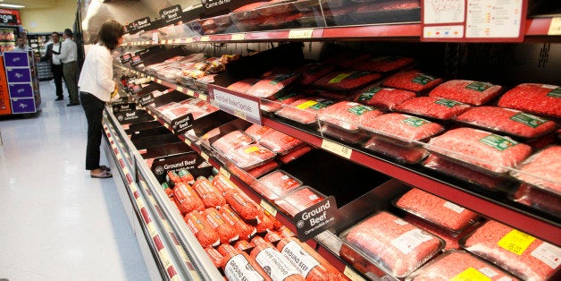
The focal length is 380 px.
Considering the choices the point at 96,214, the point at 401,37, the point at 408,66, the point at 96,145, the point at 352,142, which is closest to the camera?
the point at 401,37

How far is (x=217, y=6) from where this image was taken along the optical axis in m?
2.43

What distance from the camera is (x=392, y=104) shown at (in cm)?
147

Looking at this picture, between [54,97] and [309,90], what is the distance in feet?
36.9

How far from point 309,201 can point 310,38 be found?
743 millimetres

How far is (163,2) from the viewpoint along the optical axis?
18.3 feet

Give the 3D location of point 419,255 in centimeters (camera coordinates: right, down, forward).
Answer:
(45, 37, 123)

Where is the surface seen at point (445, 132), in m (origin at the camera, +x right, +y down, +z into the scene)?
(0.52, -0.02, 1.20)

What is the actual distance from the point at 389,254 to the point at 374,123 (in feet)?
1.47

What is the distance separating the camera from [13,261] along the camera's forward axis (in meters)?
2.81

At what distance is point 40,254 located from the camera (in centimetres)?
290

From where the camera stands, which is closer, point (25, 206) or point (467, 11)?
point (467, 11)

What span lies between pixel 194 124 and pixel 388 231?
159 cm

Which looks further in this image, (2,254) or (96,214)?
(96,214)

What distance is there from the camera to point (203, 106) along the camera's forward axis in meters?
3.36

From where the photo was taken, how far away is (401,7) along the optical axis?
1.08m

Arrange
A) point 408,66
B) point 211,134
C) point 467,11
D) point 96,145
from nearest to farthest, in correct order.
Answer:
point 467,11
point 408,66
point 211,134
point 96,145

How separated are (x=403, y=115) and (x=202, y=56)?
10.1 ft

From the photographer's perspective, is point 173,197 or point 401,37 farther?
point 173,197

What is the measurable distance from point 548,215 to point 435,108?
0.63m

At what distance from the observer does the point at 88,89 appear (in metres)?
4.10

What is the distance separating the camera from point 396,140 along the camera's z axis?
1.13 metres

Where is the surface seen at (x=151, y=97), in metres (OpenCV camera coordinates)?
(-1.33, -0.45, 3.90)
